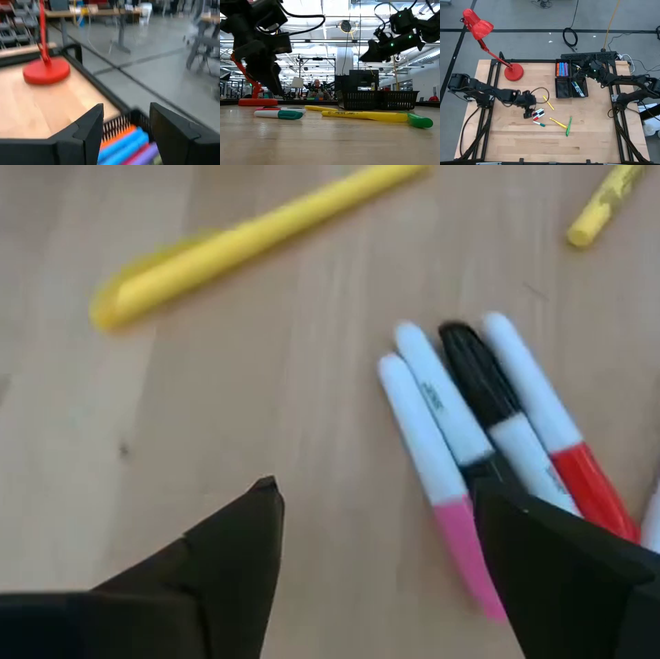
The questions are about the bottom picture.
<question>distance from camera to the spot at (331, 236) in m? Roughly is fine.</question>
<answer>roughly 0.17 m</answer>
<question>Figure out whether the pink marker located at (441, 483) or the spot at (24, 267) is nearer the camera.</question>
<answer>the pink marker located at (441, 483)</answer>
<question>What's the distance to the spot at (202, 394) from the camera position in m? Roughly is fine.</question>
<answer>roughly 0.15 m</answer>
